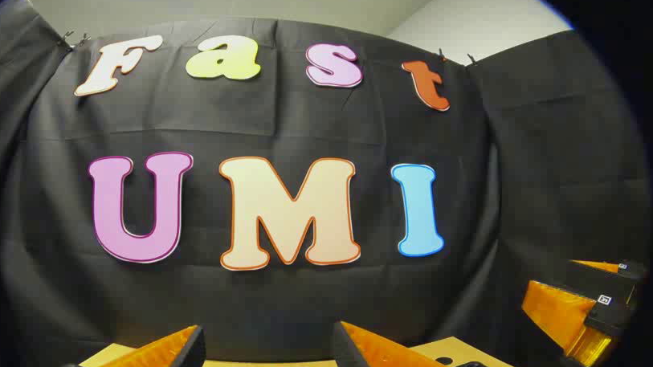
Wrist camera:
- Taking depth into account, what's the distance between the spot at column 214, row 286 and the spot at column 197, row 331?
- 0.465 m
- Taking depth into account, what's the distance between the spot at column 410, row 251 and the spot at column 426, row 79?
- 0.709 m
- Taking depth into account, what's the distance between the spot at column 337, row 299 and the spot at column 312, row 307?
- 0.067 m
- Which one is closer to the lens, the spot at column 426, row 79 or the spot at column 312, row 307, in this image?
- The spot at column 312, row 307
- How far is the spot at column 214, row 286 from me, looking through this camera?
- 0.502 m
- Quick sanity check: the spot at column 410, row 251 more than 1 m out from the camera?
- No
